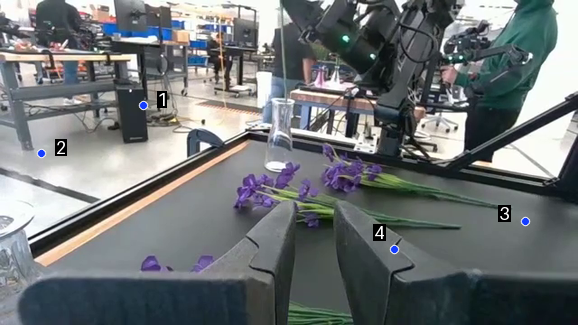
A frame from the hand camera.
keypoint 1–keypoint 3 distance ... 356.1 cm
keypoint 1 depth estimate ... 328.8 cm
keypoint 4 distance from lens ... 6.9 cm
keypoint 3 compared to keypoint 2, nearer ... keypoint 3
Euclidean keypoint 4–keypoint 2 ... 362.1 cm
